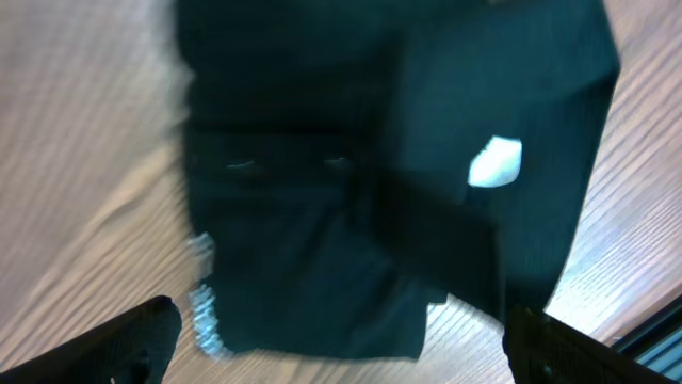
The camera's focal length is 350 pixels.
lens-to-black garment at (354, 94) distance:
198 millimetres
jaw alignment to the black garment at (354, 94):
8 millimetres to the right / 36 millimetres up
